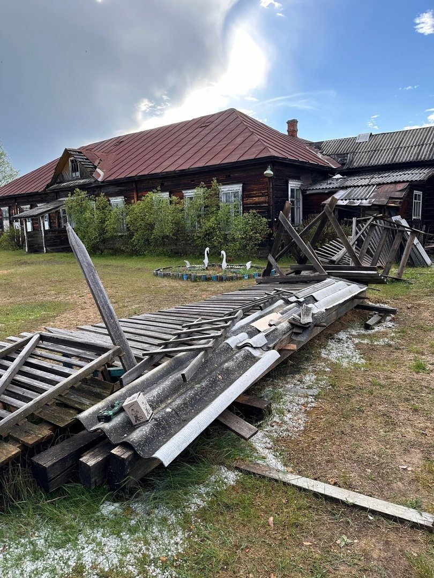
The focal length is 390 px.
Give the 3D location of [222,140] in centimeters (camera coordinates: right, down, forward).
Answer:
(24, -635, 1670)

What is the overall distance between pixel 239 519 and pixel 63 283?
392 inches

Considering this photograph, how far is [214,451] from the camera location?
2994 millimetres

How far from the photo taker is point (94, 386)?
129 inches

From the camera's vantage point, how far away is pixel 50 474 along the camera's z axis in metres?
2.42

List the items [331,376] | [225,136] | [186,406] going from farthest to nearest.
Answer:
[225,136] > [331,376] > [186,406]

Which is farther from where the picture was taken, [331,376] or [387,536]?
[331,376]

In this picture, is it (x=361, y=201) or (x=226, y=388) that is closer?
(x=226, y=388)

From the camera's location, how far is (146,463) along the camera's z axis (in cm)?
253

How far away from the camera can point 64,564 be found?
6.91 feet

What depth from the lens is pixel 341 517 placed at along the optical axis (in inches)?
92.0

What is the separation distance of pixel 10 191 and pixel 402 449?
90.6 feet

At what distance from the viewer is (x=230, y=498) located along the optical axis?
2.50 m

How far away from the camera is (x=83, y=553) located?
2.17m

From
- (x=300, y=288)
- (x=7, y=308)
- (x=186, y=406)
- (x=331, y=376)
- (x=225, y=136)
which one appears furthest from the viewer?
(x=225, y=136)

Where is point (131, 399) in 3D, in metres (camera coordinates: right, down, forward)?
(-0.57, 0.73, 2.57)

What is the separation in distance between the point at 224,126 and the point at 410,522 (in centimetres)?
1794

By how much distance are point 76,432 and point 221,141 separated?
51.3 feet

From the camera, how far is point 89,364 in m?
3.19

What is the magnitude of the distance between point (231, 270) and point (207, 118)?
38.0ft

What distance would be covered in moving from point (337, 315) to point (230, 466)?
3.23m

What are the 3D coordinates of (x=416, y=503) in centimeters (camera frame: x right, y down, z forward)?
(123, 133, 241)
